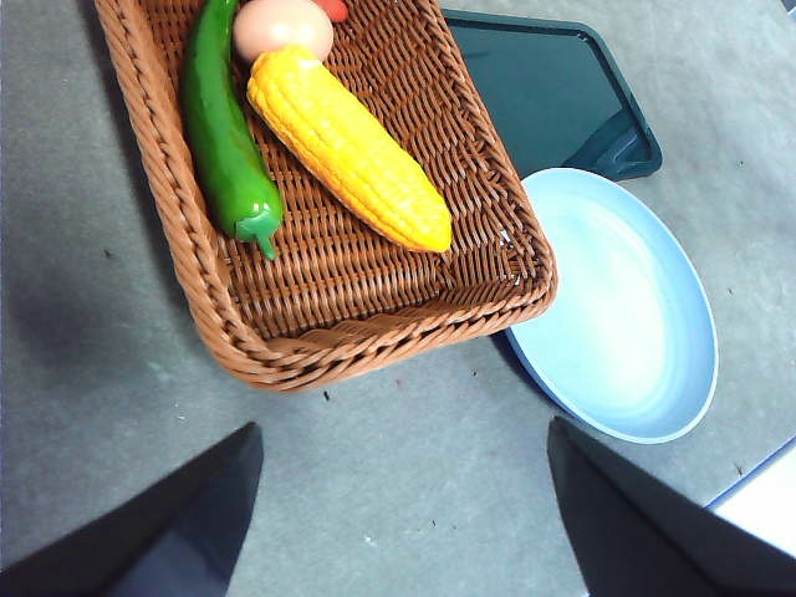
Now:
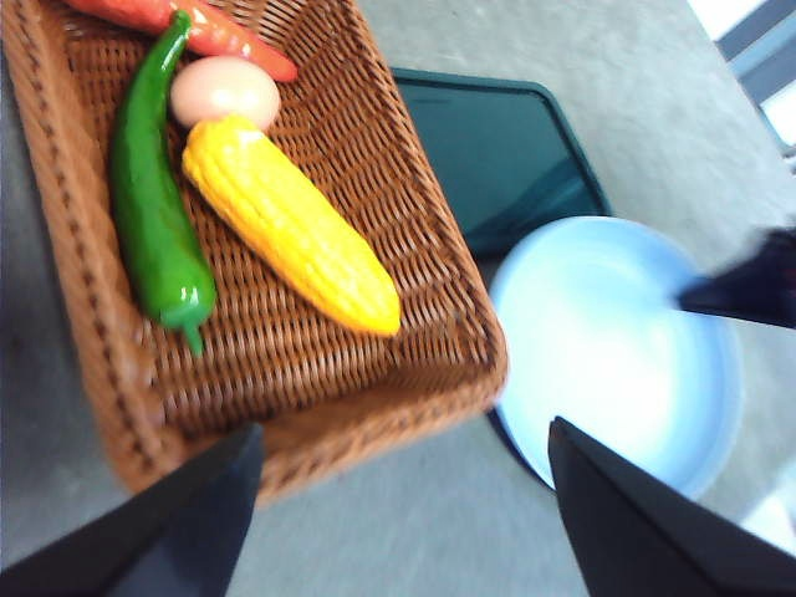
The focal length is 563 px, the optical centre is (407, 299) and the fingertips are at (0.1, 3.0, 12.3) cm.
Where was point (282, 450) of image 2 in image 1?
[349, 343]
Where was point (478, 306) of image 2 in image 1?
[527, 227]
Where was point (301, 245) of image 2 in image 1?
[358, 165]
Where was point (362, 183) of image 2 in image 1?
[412, 115]
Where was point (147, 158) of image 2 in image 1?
[216, 87]
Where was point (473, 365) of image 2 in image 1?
[521, 280]
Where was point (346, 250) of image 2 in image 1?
[401, 171]
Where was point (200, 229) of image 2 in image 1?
[264, 158]
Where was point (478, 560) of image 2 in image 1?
[528, 465]
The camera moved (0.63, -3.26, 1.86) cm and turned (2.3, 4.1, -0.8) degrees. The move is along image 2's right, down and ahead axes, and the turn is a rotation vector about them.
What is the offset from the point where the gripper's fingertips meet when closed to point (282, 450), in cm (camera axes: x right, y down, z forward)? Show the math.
Same point in image 1: (349, 343)
Lens distortion: small
With the camera's turn undone = (349, 343) rotated by (-2.3, -4.1, 0.8) degrees = (307, 365)
Parallax in y = 365 - 450 = -85 px
Pixels from centre = 365 - 299 = 66 px
Depth = (focal length * move down - pixels from centre * move ahead) / parallax = (563 * (-3.26) - 66 * 1.86) / (-85) = (-1835.38 - 122.76) / (-85) = -1958.14 / (-85) = 23.0 cm
Right of the camera = (x - centre x) * depth / focal length = (282 - 407) * 23.0 / 563 = -5.1 cm
Down from the camera = (y - centre y) * depth / focal length = (450 - 299) * 23.0 / 563 = 6.2 cm
From the fingertips = (right, down, depth) - fingertips = (-5.1, 6.2, 23.0) - (0.1, 3.0, 12.3) = (-5.2, 3.2, 10.7) cm
Would closing now pinch that exact spot? no
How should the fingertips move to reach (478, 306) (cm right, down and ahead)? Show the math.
Same point in image 1: (527, 227)
Lens distortion: small
With the camera's turn undone = (527, 227) rotated by (-2.3, -4.1, 0.8) degrees = (486, 252)
Parallax in y = 252 - 306 = -54 px
Pixels from centre = 252 - 299 = -47 px
Depth = (focal length * move down - pixels from centre * move ahead) / parallax = (563 * (-3.26) - (-47) * 1.86) / (-54) = (-1835.38 - (-87.42)) / (-54) = -1747.96 / (-54) = 32.4 cm
Right of the camera = (x - centre x) * depth / focal length = (478 - 407) * 32.4 / 563 = 4.1 cm
Down from the camera = (y - centre y) * depth / focal length = (306 - 299) * 32.4 / 563 = 0.4 cm
From the fingertips = (right, down, depth) - fingertips = (4.1, 0.4, 32.4) - (0.1, 3.0, 12.3) = (4.0, -2.6, 20.1) cm
Would closing now pinch that exact spot? no
